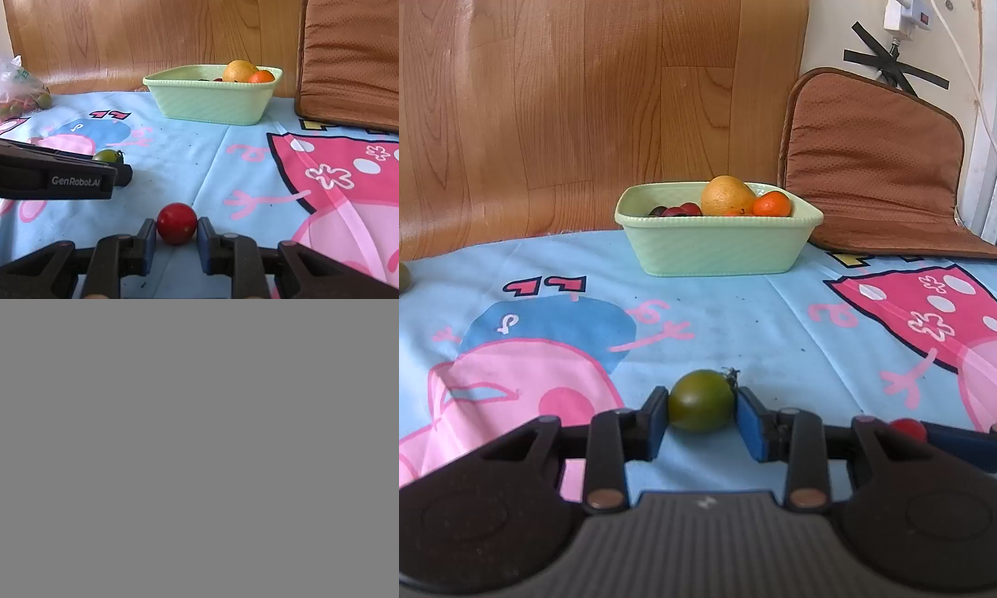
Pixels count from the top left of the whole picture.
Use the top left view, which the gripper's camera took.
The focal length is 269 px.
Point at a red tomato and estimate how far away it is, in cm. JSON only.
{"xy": [177, 222], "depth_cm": 13.5}
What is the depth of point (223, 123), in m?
0.316
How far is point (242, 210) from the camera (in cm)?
17.7
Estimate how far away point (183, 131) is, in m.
0.304
